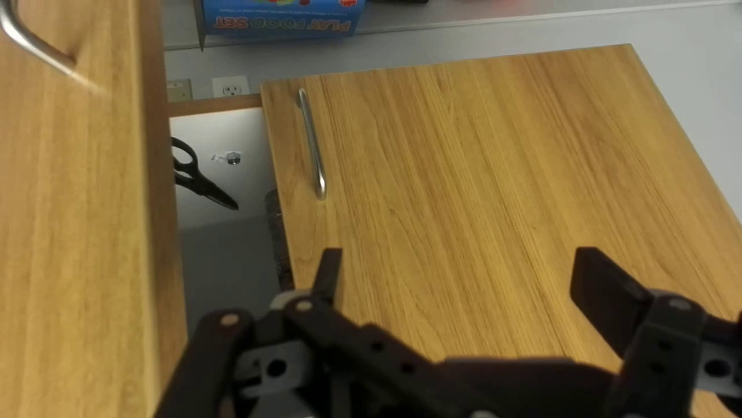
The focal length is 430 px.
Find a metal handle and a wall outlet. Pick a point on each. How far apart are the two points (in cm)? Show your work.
Metal handle: pixel (320, 180), depth ≈ 35.9 cm
Wall outlet: pixel (230, 86), depth ≈ 83.1 cm
Offset across the image ≈ 31.9 cm
Depth offset = 83.1 − 35.9 = 47.2 cm
Distance = √(offset across the image² + depth offset²) = √(31.9² + 47.2²) = 57.0 cm
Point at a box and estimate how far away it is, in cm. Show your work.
Pixel: (266, 19)
Edges: (201, 23), (357, 23)
Apparent size = 357 − 201 = 156 px
True size ≈ 28.1 cm
Depth = focal length × true size ÷ apparent size = 430 × 28.1 ÷ 156 = 77.5 cm
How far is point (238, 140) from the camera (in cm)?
48.0
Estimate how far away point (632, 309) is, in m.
0.12
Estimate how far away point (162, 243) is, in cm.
16.5
